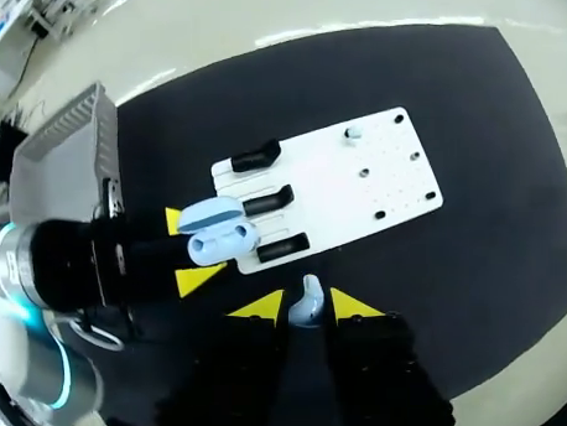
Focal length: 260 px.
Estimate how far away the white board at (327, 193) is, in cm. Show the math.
True span ≈ 15.8 cm
Endpoints: (308, 132), (344, 243)
Apparent span = √((344 - 308)² + (243 - 132)²) = 117 px
Distance = focal length × true span / apparent span = 260 × 15.8 / 117 = 35.1 cm
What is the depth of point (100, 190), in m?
0.281
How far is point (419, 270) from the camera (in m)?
0.337
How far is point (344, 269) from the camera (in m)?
0.336
